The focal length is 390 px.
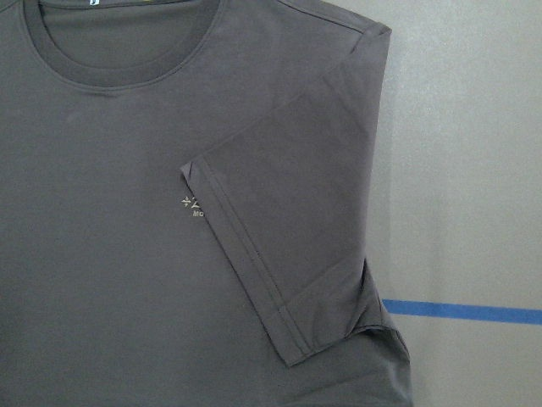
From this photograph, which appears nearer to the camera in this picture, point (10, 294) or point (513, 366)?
point (513, 366)

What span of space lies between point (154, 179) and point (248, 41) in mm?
140

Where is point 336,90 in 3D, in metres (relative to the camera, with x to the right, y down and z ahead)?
(0.051, -0.089, 0.312)

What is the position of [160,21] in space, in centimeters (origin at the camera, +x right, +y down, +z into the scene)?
(-9.9, -16.0, 34.6)

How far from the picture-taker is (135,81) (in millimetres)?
341

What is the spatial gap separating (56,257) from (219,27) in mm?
238

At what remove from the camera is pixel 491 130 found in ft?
0.955

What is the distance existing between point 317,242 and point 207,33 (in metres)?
0.202

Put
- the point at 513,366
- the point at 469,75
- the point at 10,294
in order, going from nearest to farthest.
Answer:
the point at 513,366 → the point at 469,75 → the point at 10,294

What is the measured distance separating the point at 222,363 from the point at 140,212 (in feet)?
0.446

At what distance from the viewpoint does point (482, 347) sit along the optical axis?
27.0 centimetres

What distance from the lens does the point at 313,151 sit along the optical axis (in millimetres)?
308

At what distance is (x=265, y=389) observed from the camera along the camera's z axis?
0.936ft

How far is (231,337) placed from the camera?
29.6 cm

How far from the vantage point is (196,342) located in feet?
0.982

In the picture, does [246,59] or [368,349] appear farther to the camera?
[246,59]

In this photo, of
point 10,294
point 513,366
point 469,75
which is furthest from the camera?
point 10,294

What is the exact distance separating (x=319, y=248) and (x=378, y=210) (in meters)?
0.053

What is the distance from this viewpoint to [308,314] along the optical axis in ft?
0.936

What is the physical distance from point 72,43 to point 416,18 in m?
0.301

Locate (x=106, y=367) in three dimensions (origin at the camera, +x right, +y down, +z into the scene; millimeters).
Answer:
(-130, 130, 307)

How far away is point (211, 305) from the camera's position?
0.302 meters
